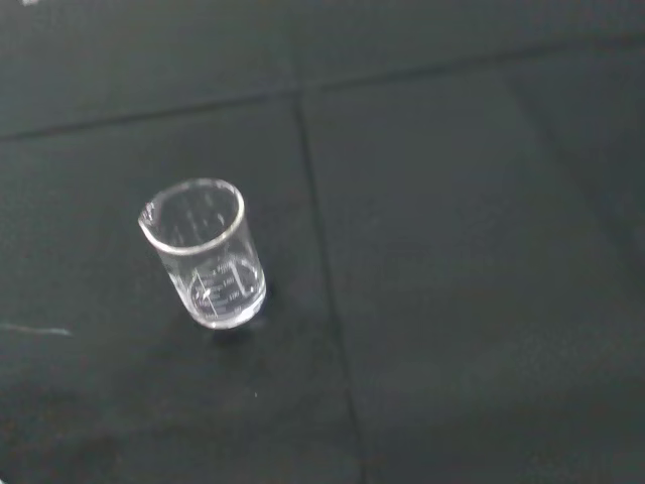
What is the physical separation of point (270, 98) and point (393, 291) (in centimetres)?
27.9

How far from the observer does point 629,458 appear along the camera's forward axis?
37.3cm

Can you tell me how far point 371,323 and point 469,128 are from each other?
0.762 ft

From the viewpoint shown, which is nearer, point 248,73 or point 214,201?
point 214,201

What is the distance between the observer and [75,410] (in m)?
0.434

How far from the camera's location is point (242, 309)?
1.498ft

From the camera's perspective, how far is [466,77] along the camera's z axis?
0.629 metres

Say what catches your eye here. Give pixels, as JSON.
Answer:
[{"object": "single beaker", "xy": [207, 257]}]

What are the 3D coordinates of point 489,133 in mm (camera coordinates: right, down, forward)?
(152, -101, 572)

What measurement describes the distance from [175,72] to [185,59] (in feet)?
0.075

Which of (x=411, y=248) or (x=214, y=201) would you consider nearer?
(x=214, y=201)

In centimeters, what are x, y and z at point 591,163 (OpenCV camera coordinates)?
(22.8, -6.8, 53.3)

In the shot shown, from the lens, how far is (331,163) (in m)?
0.569

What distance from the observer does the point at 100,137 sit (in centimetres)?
63.1

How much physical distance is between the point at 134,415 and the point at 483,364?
24.2 centimetres

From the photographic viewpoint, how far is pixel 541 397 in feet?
1.324

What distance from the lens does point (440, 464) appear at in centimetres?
38.3

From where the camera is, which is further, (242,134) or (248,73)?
(248,73)
